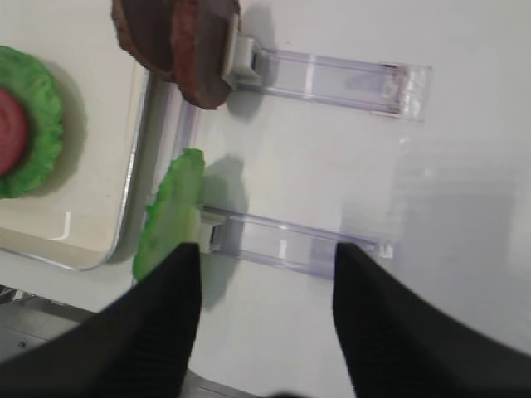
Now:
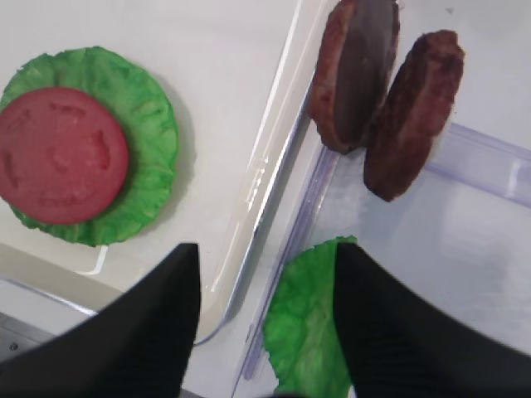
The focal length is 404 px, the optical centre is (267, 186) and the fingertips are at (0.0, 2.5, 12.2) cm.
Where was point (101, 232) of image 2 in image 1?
[15, 187]
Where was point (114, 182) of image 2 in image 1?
[15, 143]
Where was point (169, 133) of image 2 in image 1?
[54, 99]
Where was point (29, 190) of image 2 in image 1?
out of view
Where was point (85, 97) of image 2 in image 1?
out of view
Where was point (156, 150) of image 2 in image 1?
[46, 114]
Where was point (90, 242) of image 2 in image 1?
[7, 195]
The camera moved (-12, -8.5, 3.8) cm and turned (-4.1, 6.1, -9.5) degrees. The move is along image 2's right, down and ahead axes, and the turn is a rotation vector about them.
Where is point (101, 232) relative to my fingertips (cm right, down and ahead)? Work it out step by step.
In image 1: (15, 187)
Lens distortion: small
Corrected for the turn = (15, 187) rotated by (4.1, -6.1, 9.5) degrees = (-45, 108)
Disparity in x = -45 - 101 = -146 px
Pixels from centre = -45 - 267 = -312 px
Depth = (focal length · move right - pixels from centre · move ahead) / disparity = (404 · (-12) - (-312) · 3.8) / (-146) = (-4848 - (-1185.6)) / (-146) = -3662.4 / (-146) = 25.1 cm
Right of the camera = (x - centre x) · depth / focal length = (101 - 267) · 25.1 / 404 = -10.3 cm
Down from the camera = (y - centre y) · depth / focal length = (232 - 186) · 25.1 / 404 = 2.9 cm
Offset = (right, down, depth) - fingertips = (-10.3, 2.9, 25.1) - (0.0, 2.5, 12.2) = (-10.3, 0.4, 12.9) cm
Between the fingers? no
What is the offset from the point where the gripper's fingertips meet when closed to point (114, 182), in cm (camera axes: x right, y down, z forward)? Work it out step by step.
In image 1: (15, 143)
Lens distortion: small
Corrected for the turn = (15, 143) rotated by (4.1, -6.1, 9.5) degrees = (-39, 60)
Disparity in x = -39 - 114 = -153 px
Pixels from centre = -39 - 267 = -306 px
Depth = (focal length · move right - pixels from centre · move ahead) / disparity = (404 · (-12) - (-306) · 3.8) / (-153) = (-4848 - (-1162.8)) / (-153) = -3685.2 / (-153) = 24.1 cm
Right of the camera = (x - centre x) · depth / focal length = (114 - 267) · 24.1 / 404 = -9.1 cm
Down from the camera = (y - centre y) · depth / focal length = (182 - 186) · 24.1 / 404 = -0.2 cm
Offset = (right, down, depth) - fingertips = (-9.1, -0.2, 24.1) - (0.0, 2.5, 12.2) = (-9.1, -2.7, 11.9) cm
Between the fingers? no
